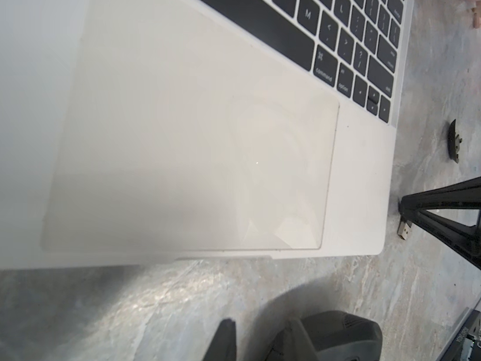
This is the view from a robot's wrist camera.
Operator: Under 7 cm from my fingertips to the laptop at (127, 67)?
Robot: No.
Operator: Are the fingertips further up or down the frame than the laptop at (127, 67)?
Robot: Down.
